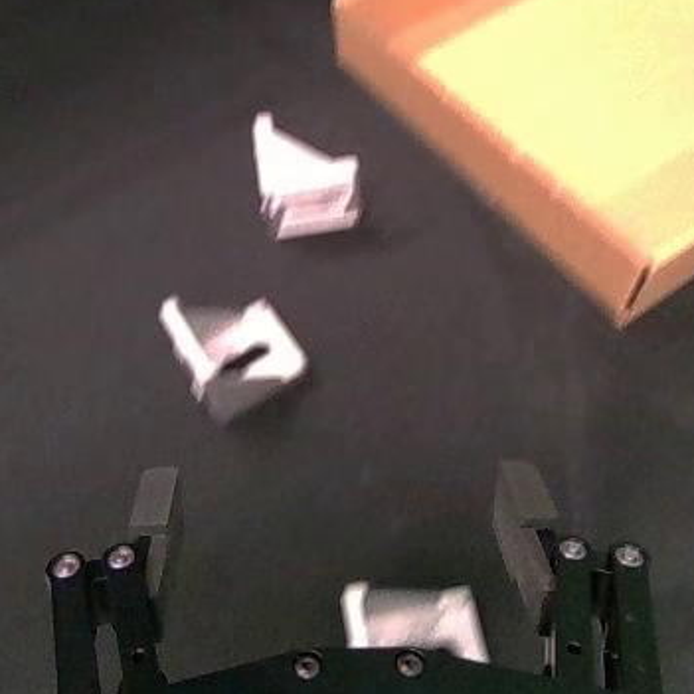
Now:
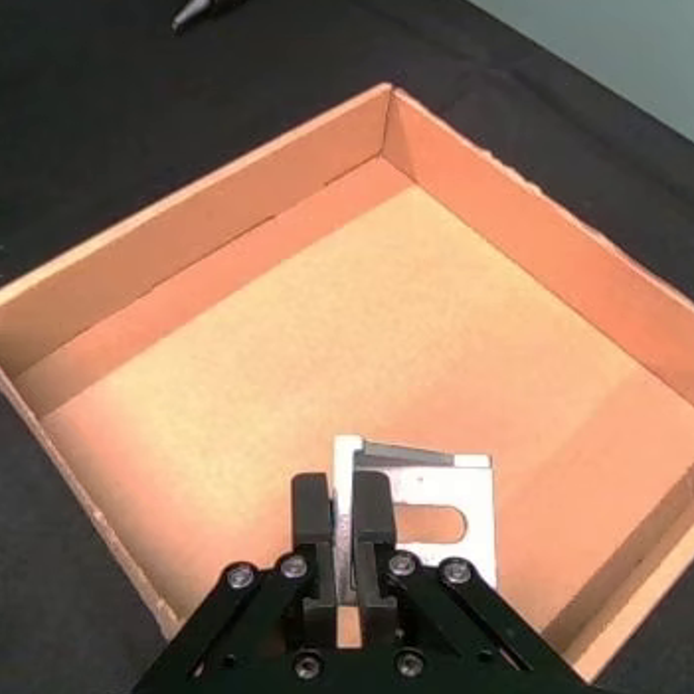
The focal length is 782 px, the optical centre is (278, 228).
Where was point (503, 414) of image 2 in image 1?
out of view
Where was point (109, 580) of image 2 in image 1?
[446, 159]
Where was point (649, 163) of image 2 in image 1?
out of view
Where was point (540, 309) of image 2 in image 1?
out of view
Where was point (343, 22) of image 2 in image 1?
out of view
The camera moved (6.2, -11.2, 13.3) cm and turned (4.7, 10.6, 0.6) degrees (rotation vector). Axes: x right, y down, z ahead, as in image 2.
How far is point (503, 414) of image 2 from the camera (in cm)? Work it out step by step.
In image 1: out of view, so can't triangulate
Estimated depth ≈ 28.6 cm
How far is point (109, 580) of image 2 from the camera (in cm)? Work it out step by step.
In image 1: (446, 159)
Lens distortion: small
With the camera's turn undone = (446, 159) rotated by (-4.7, -10.6, -0.6) degrees = (298, 223)
Shift in y = 223 - 580 = -357 px
Pixels from centre = 223 - 228 = -5 px
Depth = (focal length * move down - pixels from centre * move ahead) / shift = (782 * (-11.2) - (-5) * 13.3) / (-357) = (-8758.4 - (-66.5)) / (-357) = -8691.9 / (-357) = 24.3 cm
